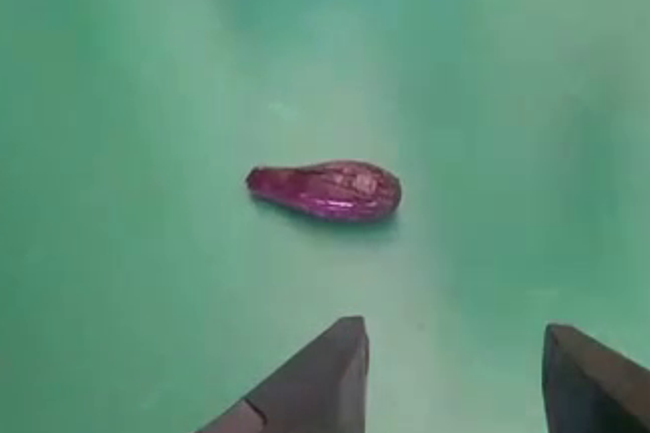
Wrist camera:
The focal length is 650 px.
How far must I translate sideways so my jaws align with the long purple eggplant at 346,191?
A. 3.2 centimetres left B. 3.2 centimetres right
A
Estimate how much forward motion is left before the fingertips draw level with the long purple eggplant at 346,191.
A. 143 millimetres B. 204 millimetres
A
